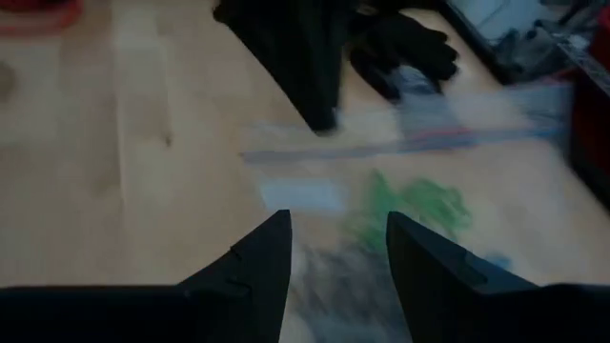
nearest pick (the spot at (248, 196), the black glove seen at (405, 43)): the spot at (248, 196)
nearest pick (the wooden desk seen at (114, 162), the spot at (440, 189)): the wooden desk seen at (114, 162)
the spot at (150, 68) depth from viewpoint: 12.1 inches
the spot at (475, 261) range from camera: 2.6 inches
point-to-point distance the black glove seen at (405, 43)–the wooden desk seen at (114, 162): 14.3 inches
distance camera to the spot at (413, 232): 3.3 inches
